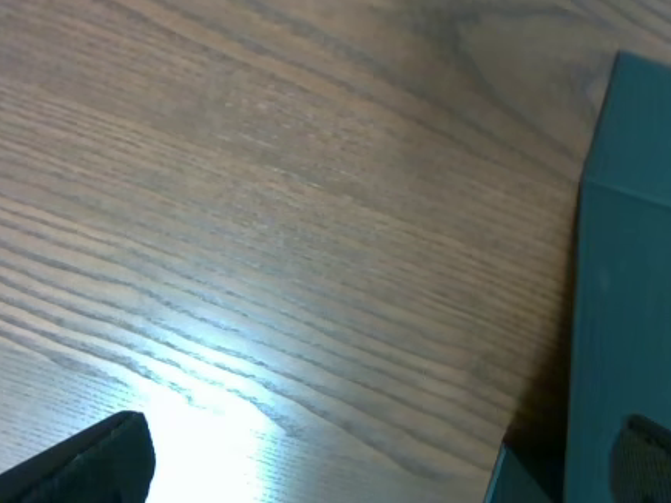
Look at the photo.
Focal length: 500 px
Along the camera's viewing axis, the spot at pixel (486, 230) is 29 cm out.
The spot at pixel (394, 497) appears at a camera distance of 30 cm.
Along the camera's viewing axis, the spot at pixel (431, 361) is 29 cm out.
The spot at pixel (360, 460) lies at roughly 30 cm from the camera.
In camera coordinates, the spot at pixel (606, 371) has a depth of 24 cm.
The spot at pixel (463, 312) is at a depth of 29 cm.
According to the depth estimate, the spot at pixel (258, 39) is 28 cm from the camera.
